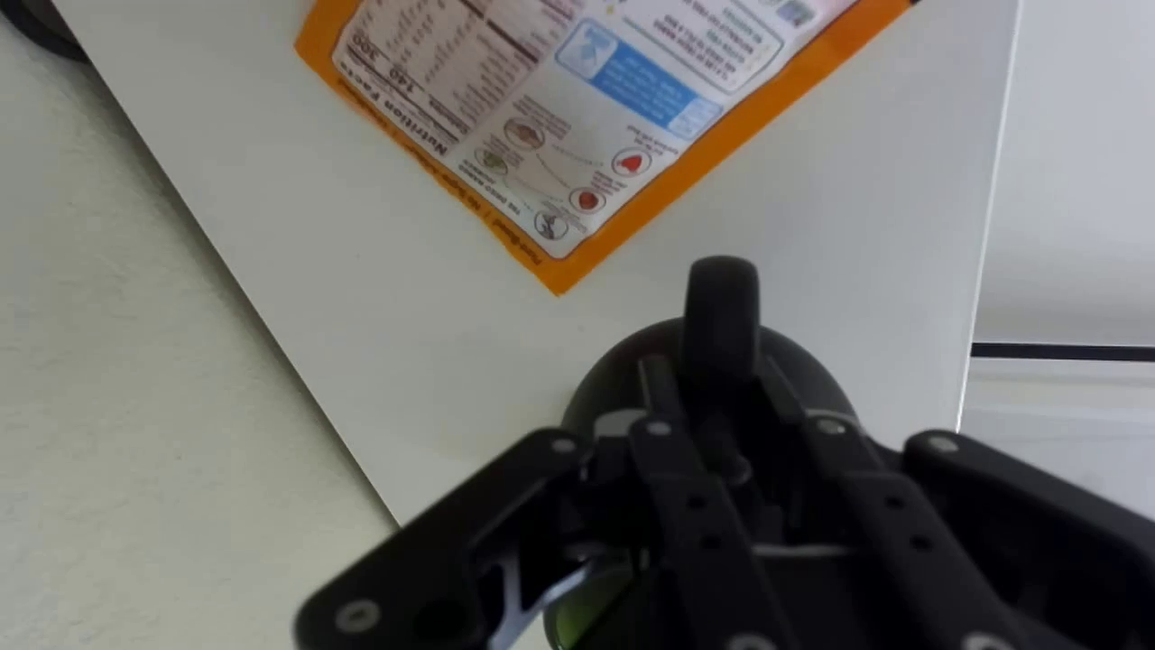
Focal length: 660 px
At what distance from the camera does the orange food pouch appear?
approximately 9.3 in
